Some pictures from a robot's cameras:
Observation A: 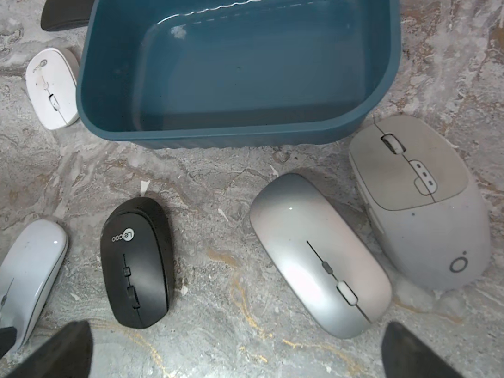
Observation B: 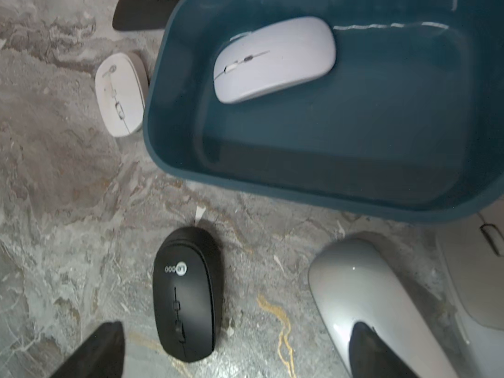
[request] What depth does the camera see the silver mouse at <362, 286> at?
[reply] 0.205 m.
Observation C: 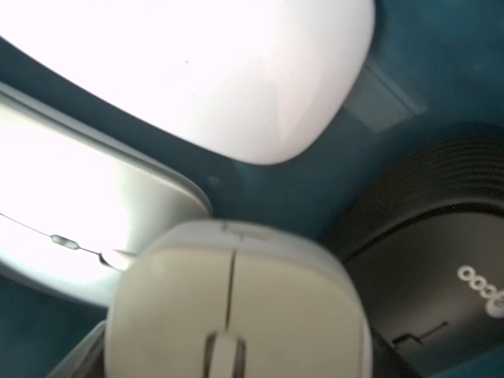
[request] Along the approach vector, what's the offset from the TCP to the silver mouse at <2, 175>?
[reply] 0.015 m.
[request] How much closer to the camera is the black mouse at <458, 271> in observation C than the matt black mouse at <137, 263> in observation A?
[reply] 0.166 m.
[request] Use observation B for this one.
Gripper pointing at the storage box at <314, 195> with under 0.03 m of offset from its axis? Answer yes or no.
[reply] No.
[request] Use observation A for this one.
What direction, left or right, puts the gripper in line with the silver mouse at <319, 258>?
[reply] Right.
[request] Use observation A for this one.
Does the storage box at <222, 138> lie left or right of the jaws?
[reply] Left.
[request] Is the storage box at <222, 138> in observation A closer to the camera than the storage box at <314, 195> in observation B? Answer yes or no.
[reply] No.
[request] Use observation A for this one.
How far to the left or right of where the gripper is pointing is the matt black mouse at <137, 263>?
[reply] Left 0.081 m.
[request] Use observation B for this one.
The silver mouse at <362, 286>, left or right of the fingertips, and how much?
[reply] Right 0.083 m.
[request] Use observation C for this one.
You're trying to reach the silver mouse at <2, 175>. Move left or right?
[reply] Left.
